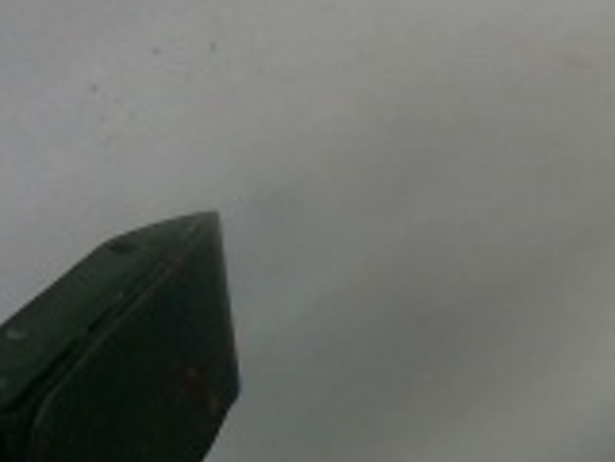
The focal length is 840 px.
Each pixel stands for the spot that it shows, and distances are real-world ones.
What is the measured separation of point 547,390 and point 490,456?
0.047 ft

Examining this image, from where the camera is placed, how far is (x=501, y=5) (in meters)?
0.106

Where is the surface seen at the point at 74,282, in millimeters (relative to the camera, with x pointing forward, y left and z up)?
(82, 20, -5)

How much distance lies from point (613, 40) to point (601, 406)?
0.058 m

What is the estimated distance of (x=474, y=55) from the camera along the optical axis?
0.109m

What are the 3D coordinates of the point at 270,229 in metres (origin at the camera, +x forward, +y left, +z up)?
(0.119, 0.004, 0.000)

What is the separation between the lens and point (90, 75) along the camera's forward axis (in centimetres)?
11.3

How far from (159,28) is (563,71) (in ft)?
0.171

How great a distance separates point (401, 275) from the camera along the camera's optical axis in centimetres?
12.1

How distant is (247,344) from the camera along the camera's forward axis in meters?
0.126

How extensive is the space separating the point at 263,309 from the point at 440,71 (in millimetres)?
42

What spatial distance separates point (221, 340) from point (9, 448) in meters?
0.032

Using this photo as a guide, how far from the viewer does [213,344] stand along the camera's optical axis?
0.092 m

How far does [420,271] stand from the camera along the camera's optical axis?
120 millimetres

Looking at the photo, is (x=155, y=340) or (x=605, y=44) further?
(x=605, y=44)

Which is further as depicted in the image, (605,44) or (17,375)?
(605,44)

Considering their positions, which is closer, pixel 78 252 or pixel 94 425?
pixel 94 425

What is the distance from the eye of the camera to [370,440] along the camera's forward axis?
0.131 meters

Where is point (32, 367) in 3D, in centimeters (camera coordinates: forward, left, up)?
(6.9, 2.0, -1.0)

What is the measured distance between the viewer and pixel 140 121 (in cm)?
11.5
